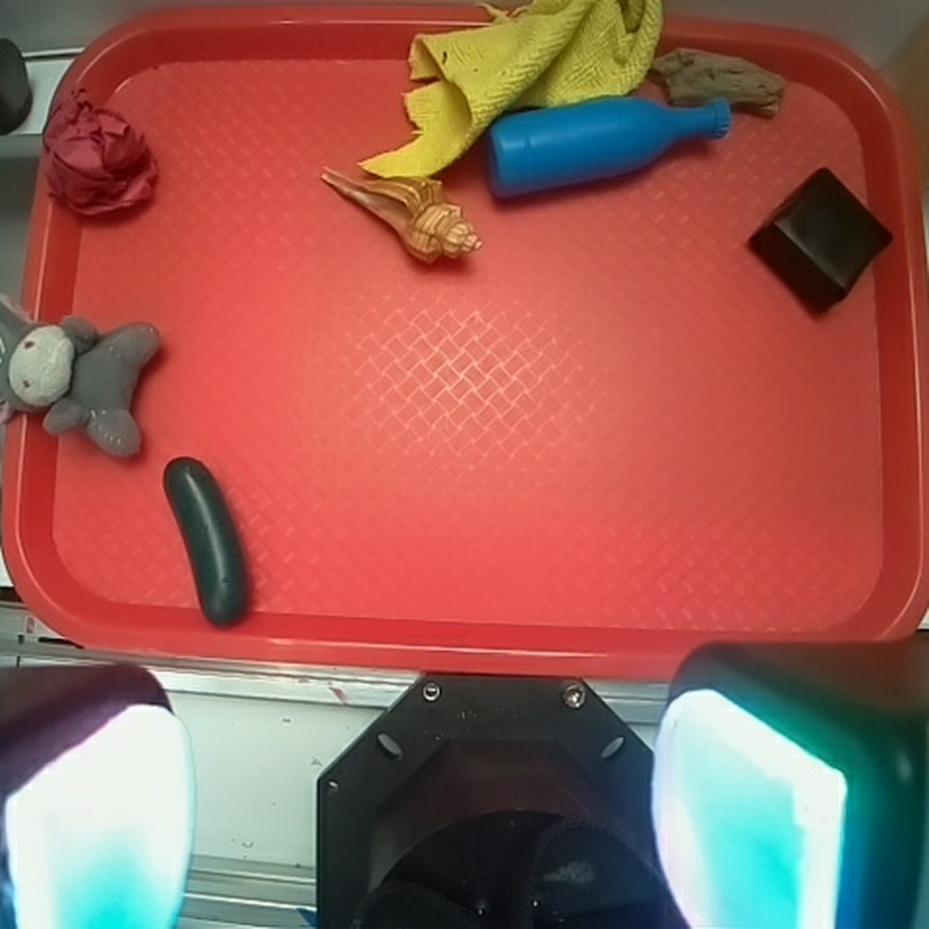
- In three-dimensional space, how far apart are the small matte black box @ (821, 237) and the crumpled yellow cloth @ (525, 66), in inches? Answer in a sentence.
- The small matte black box @ (821, 237) and the crumpled yellow cloth @ (525, 66) sit about 5.9 inches from each other.
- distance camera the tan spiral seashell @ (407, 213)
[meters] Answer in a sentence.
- From the lens, the tan spiral seashell @ (407, 213) is about 0.285 meters away.
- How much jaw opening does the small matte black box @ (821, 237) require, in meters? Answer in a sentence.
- The estimated width of the small matte black box @ (821, 237) is 0.047 meters.
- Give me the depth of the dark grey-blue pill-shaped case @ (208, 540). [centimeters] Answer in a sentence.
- The camera sees the dark grey-blue pill-shaped case @ (208, 540) at a depth of 27.5 centimeters.
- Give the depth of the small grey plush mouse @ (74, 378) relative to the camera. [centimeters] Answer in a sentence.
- The distance between the lens and the small grey plush mouse @ (74, 378) is 29.0 centimeters.
